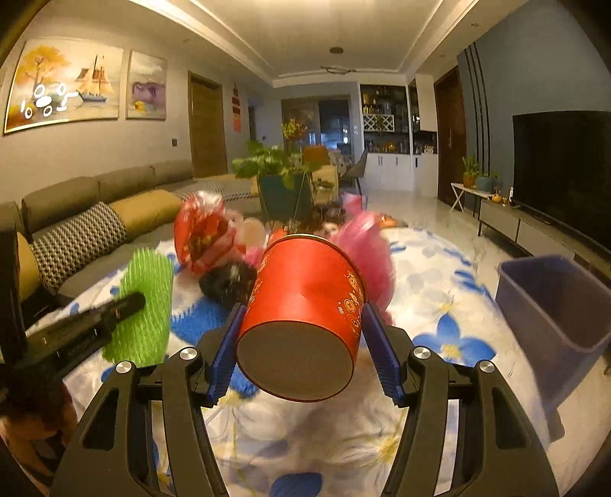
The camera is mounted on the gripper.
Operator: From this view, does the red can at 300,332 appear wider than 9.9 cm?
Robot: Nope.
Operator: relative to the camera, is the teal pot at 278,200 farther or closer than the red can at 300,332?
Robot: Farther.
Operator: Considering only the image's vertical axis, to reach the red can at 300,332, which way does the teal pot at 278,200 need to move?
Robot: Down.
